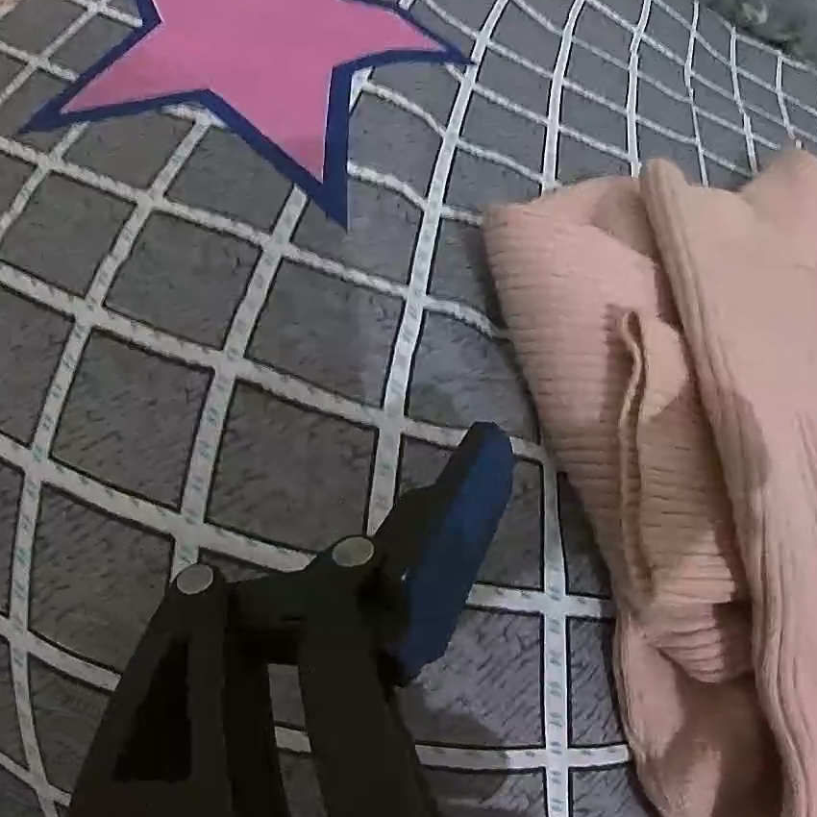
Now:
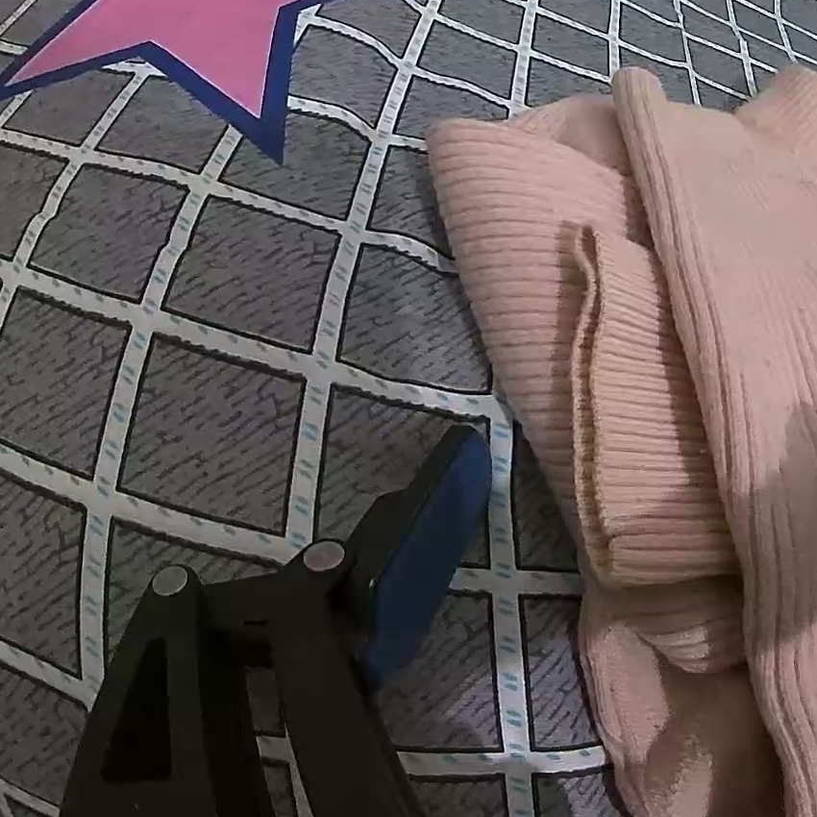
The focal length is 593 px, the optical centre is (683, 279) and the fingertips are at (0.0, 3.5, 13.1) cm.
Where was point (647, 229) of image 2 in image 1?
[676, 311]
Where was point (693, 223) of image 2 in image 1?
[714, 306]
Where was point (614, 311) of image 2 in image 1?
[655, 384]
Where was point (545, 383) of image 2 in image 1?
[594, 440]
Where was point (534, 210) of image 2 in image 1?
[583, 291]
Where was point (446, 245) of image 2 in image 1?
[498, 314]
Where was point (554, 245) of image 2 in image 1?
[600, 324]
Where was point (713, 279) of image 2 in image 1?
[728, 358]
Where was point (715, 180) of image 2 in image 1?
[726, 263]
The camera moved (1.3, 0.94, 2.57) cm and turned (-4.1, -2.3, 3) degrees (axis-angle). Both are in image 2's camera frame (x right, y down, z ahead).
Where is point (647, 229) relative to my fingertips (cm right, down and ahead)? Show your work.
Same point in image 1: (676, 311)
Lens distortion: small
With the camera's turn undone = (676, 311) rotated by (4.1, 2.3, -3) degrees = (700, 268)
Parallax in x = 700 - 647 = 53 px
Pixels from centre = 700 - 683 = 17 px
Depth = (focal length * move right - pixels from centre * move ahead) / parallax = (593 * 1.3 - 17 * 2.57) / 53 = (770.9 - 43.69) / 53 = 727.21 / 53 = 13.7 cm
Right of the camera = (x - centre x) * depth / focal length = (647 - 683) * 13.7 / 593 = -0.8 cm
Down from the camera = (y - centre y) * depth / focal length = (229 - 279) * 13.7 / 593 = -1.2 cm
Offset = (right, down, depth) - fingertips = (-0.8, -1.2, 13.7) - (0.0, 3.5, 13.1) = (-0.8, -4.7, 0.6) cm
Between the fingers? no
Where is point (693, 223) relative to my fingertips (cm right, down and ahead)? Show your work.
Same point in image 1: (714, 306)
Lens distortion: small
With the camera's turn undone = (714, 306) rotated by (4.1, 2.3, -3) degrees = (738, 261)
Parallax in x = 738 - 693 = 45 px
Pixels from centre = 738 - 683 = 55 px
Depth = (focal length * move right - pixels from centre * move ahead) / parallax = (593 * 1.3 - 55 * 2.57) / 45 = (770.9 - 141.35) / 45 = 629.55 / 45 = 14.0 cm
Right of the camera = (x - centre x) * depth / focal length = (693 - 683) * 14.0 / 593 = 0.2 cm
Down from the camera = (y - centre y) * depth / focal length = (223 - 279) * 14.0 / 593 = -1.3 cm
Offset = (right, down, depth) - fingertips = (0.2, -1.3, 14.0) - (0.0, 3.5, 13.1) = (0.2, -4.8, 0.9) cm
Between the fingers? no
